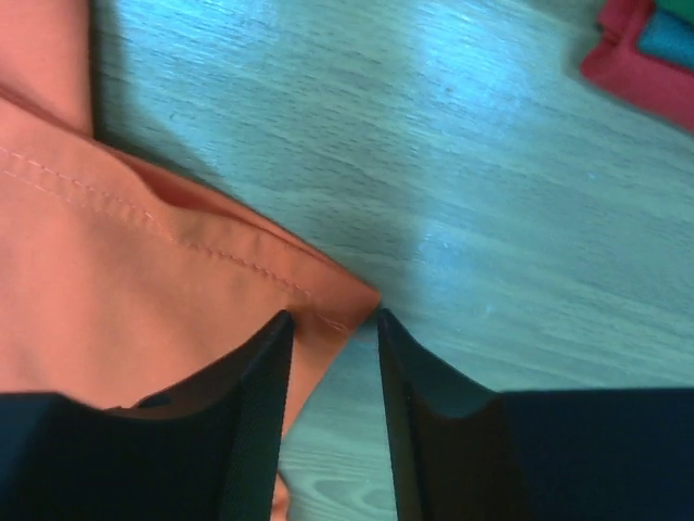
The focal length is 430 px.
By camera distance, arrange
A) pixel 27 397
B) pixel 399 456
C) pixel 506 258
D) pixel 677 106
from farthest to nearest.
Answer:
pixel 506 258
pixel 677 106
pixel 399 456
pixel 27 397

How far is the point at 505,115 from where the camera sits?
12.5cm

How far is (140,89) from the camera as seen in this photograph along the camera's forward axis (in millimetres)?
122

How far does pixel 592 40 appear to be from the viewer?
0.382 ft

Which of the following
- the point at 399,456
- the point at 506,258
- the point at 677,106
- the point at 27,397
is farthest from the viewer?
the point at 506,258

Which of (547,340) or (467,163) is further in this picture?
(547,340)

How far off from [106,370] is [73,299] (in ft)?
0.10

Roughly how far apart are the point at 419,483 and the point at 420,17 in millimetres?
112

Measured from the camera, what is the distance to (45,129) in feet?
0.38

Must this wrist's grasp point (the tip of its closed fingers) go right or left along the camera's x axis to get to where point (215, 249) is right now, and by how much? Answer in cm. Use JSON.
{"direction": "left", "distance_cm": 3.7}

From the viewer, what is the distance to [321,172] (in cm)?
13.2

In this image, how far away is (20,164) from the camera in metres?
0.12

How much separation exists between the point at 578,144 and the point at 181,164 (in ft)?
0.40

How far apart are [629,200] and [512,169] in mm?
41

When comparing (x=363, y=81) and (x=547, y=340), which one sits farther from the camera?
(x=547, y=340)

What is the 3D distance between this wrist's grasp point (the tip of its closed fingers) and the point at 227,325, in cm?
3.7

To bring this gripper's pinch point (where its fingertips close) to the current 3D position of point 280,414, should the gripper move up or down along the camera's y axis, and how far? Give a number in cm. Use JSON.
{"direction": "down", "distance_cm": 2.3}

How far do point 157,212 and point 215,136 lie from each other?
2.8cm

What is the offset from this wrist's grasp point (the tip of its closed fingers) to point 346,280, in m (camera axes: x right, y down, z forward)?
(0.005, -0.014, -0.004)

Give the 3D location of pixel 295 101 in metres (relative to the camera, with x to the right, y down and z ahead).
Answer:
(-0.016, -0.047, 0.123)

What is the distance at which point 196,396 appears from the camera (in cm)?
7.6

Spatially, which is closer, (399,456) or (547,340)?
(399,456)

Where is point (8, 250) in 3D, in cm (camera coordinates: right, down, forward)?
(-10.8, -0.4, 13.2)

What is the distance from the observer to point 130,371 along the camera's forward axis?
153 millimetres

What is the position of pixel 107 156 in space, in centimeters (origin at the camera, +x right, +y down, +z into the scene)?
(-6.8, -3.0, 11.8)

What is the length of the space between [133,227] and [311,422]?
0.336 ft

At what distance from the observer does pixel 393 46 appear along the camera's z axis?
0.12 meters
